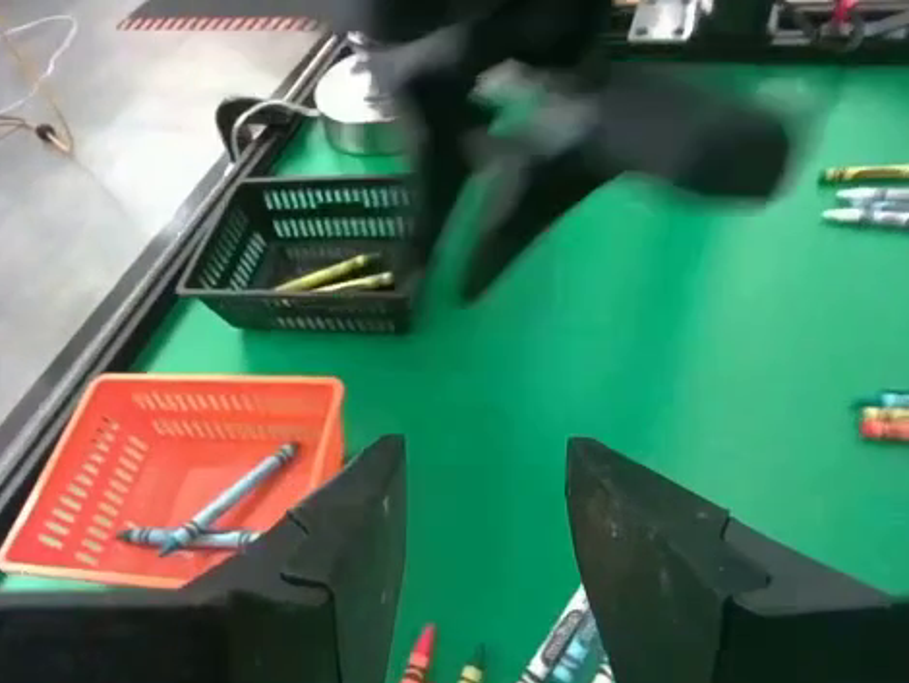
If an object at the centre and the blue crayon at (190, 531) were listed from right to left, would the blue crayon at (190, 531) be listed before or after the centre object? After
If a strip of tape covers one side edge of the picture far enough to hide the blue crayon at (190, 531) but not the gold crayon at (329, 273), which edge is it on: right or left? Left
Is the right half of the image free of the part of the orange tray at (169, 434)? Yes
